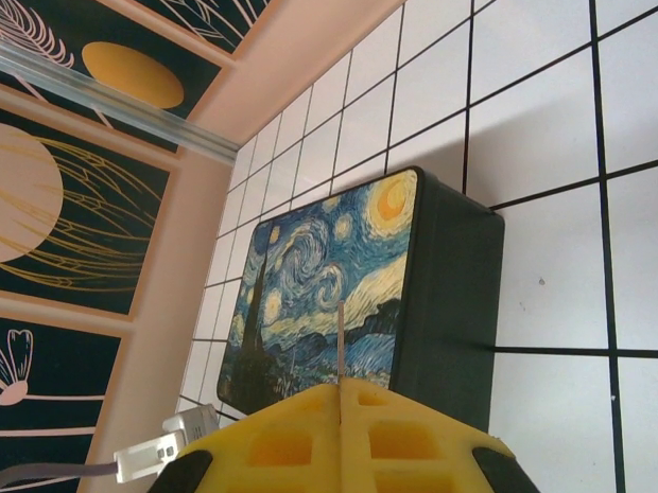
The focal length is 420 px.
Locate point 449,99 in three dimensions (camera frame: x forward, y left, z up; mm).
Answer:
(375, -108, 132)

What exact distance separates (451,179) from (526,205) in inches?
3.04

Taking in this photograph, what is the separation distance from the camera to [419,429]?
7.0cm

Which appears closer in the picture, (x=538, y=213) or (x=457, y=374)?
(x=457, y=374)

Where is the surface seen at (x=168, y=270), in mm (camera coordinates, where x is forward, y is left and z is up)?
(838, 322, -49)

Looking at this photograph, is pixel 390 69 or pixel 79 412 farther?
pixel 79 412

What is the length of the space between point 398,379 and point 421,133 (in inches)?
10.07

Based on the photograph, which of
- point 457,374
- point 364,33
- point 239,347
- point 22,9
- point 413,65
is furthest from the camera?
point 22,9

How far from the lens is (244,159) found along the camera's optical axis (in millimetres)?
838

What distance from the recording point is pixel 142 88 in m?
0.800

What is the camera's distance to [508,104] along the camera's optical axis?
0.317 meters

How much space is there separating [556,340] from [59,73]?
909 mm

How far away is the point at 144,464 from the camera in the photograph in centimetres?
26.5

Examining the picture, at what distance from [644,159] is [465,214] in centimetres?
9.8

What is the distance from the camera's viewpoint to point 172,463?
0.203ft

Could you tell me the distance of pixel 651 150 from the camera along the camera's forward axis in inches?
8.89

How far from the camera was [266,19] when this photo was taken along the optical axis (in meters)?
0.602

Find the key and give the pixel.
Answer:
[341,340]
